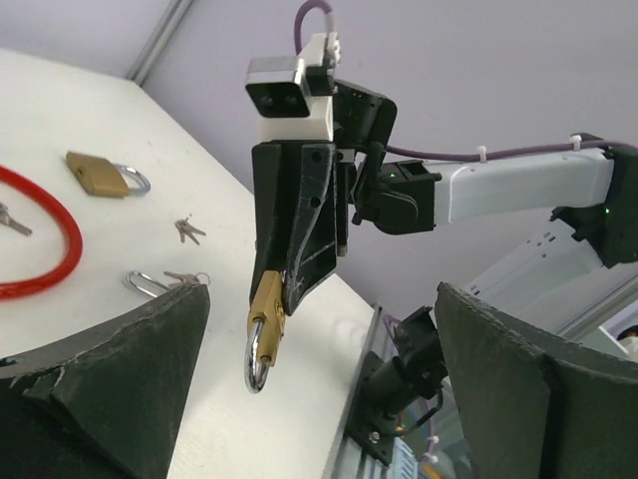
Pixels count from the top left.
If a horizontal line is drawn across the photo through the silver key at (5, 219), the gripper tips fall below it.
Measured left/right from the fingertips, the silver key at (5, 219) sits 0.286 metres to the left.
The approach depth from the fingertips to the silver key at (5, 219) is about 0.155 metres.
